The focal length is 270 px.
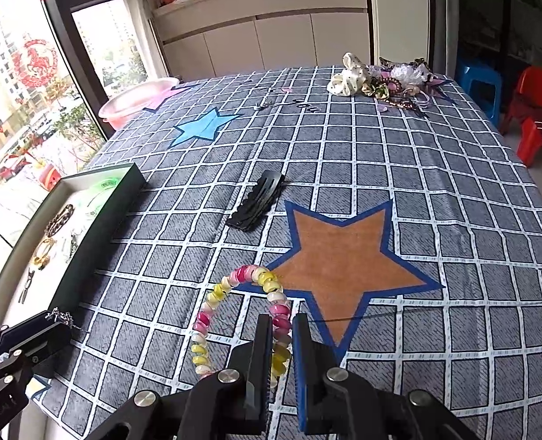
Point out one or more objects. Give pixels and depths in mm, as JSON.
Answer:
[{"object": "brown star", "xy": [340, 258], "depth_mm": 217}]

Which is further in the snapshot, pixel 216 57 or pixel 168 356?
pixel 216 57

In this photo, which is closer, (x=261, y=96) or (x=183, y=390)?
(x=183, y=390)

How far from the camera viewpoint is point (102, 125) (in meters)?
1.157

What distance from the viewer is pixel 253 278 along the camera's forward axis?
0.146 m

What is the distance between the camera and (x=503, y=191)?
0.780 ft

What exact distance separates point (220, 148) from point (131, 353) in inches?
11.15

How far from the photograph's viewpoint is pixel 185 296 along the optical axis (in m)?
0.218

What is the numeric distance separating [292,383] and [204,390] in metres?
0.117

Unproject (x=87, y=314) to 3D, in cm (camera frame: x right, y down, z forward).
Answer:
(-19.2, 9.0, 22.2)

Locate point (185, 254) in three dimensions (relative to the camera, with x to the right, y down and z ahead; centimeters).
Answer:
(-8.3, 3.1, 25.1)

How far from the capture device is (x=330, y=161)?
30.7 cm

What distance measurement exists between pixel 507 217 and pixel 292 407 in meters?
0.284

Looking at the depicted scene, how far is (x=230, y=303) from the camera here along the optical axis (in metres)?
0.207

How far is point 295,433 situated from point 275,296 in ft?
0.322

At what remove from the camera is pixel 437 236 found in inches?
8.30

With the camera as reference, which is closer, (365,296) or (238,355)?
(238,355)

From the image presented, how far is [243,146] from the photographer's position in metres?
0.359
